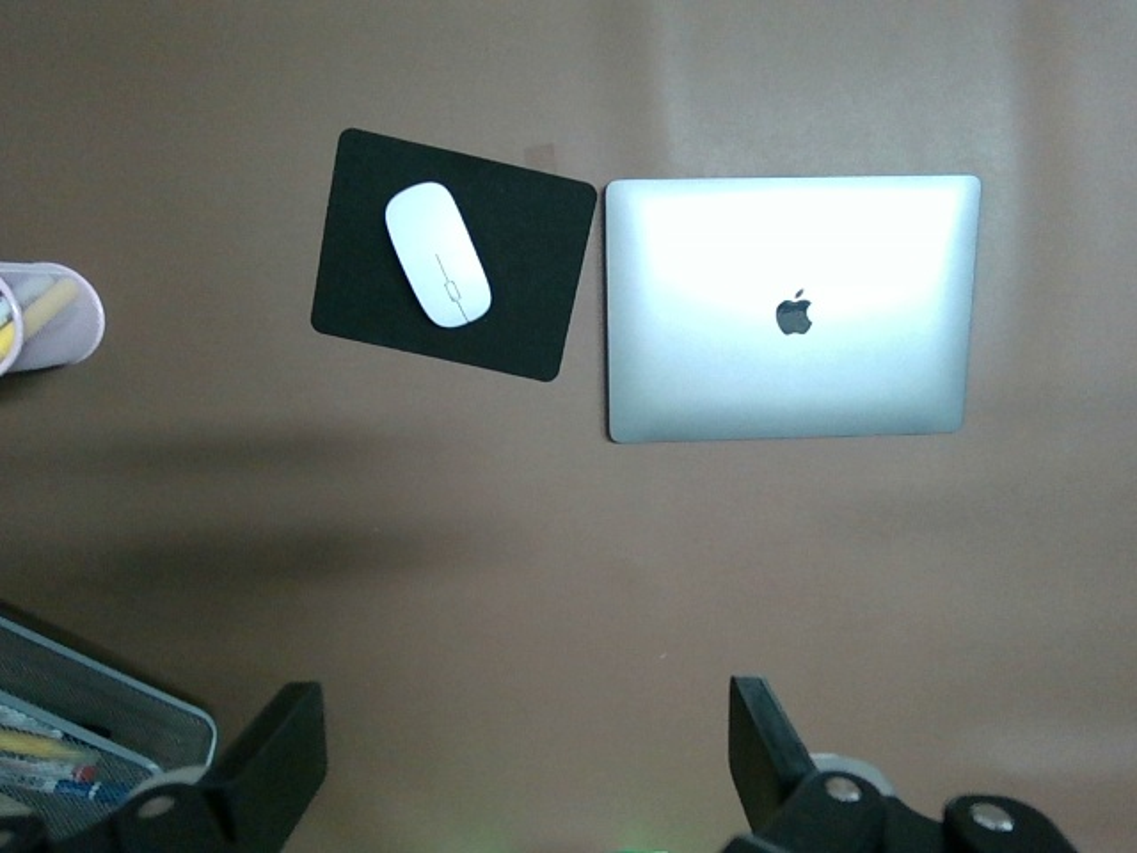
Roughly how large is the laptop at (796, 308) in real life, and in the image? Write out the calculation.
Actual size: about 30.2 cm
Edge pixels: (608, 311), (971, 306)
Size in the image = sqrt((971 - 608)^2 + (311 - 306)^2) = 363 px
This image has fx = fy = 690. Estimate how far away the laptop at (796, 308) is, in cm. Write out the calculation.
Depth = focal length * actual size / size in the image = 690 * 30.2 / 363 = 57.4 cm
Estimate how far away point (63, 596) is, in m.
0.595
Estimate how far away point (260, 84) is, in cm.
52.3
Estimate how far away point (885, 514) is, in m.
0.604
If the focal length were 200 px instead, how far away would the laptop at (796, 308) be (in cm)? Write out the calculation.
Depth = focal length * actual size / size in the image = 200 * 30.2 / 363 = 16.6 cm
